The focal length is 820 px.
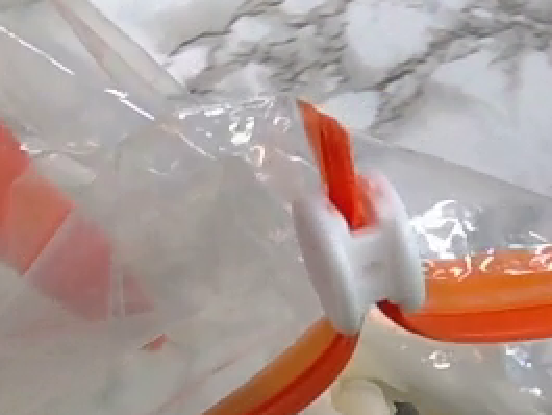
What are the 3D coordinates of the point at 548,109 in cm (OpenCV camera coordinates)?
(18.2, -6.5, 54.1)

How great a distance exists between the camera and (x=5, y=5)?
361 millimetres

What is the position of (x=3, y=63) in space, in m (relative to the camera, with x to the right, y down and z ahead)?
(-0.107, -0.055, 0.344)

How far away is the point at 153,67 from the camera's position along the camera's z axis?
1.275 ft

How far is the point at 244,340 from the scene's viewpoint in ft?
0.484

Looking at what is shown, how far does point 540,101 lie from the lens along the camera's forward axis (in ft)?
1.763

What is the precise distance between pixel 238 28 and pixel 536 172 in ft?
0.710

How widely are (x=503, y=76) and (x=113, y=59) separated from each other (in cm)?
26.0

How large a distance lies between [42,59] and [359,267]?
286 mm

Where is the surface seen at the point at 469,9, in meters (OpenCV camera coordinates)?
(0.122, -0.123, 0.522)

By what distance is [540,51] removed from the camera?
550mm

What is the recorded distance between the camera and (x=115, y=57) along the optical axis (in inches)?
14.96

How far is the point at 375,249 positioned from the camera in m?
0.095

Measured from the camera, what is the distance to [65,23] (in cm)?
37.3

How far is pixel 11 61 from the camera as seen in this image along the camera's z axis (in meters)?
0.347
